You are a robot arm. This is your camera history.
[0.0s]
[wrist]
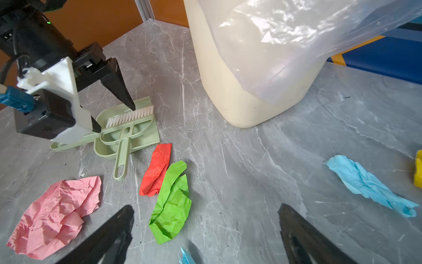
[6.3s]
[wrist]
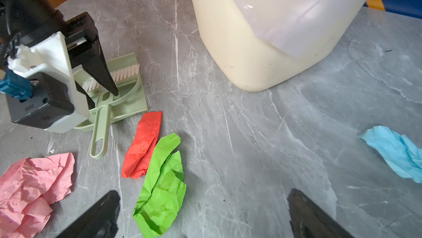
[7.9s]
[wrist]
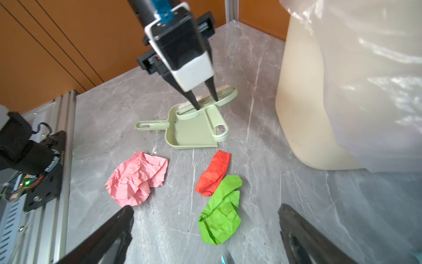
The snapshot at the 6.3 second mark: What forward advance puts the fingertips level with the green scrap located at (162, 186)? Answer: It's 7.4 centimetres.
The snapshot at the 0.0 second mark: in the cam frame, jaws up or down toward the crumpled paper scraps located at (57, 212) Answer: It's down.
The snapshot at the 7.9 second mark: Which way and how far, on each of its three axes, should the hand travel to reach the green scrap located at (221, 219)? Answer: Move the gripper 2.6 centimetres to the right, 13.5 centimetres down and 8.4 centimetres forward.
